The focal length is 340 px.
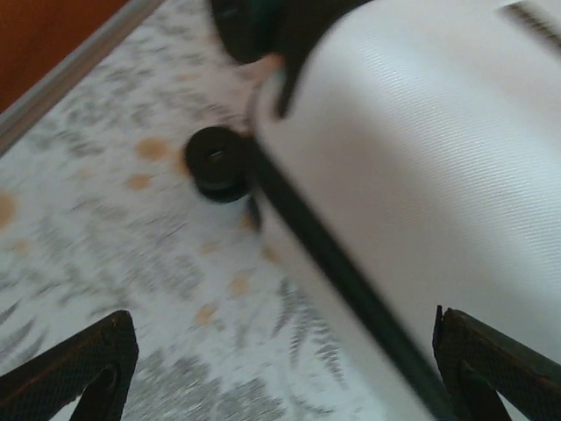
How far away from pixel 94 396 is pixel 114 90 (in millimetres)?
341

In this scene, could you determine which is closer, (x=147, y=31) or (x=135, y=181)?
(x=135, y=181)

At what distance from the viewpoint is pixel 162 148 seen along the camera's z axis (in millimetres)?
329

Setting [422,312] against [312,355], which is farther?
[312,355]

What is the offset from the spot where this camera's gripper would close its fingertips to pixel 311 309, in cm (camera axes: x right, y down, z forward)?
(2.4, 5.0, 19.0)

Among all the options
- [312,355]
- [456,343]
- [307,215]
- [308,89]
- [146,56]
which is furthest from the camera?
[146,56]

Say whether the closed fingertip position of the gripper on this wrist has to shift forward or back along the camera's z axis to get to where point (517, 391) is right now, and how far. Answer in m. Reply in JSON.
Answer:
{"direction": "back", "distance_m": 0.032}

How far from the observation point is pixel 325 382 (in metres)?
0.26

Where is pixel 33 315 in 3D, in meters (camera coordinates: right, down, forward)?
(-0.180, 0.077, 0.247)

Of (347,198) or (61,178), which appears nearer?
(347,198)

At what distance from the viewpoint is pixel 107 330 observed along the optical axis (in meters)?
0.08

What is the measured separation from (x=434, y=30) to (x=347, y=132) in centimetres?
4.8

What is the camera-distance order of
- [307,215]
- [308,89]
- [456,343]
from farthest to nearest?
[307,215] → [308,89] → [456,343]

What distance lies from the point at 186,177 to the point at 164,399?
18.3cm

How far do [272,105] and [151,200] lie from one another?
171 millimetres

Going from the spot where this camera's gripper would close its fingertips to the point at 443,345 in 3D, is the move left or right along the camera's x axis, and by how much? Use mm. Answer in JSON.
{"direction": "right", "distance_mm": 42}

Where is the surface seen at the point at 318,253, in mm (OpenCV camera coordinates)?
(21, 25, 195)

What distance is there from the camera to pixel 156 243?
0.941 ft

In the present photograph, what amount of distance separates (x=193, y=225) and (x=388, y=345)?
0.19m

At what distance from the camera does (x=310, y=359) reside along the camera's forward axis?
26.7 centimetres

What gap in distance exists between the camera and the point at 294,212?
19.8 centimetres

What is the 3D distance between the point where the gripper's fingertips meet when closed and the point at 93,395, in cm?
5.0

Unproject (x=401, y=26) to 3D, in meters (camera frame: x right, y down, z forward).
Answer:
(0.046, -0.070, 0.129)

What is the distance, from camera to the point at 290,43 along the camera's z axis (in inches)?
6.10

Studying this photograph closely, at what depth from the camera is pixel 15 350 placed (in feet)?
0.77

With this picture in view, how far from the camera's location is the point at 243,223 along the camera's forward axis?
309 mm

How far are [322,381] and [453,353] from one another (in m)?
0.20
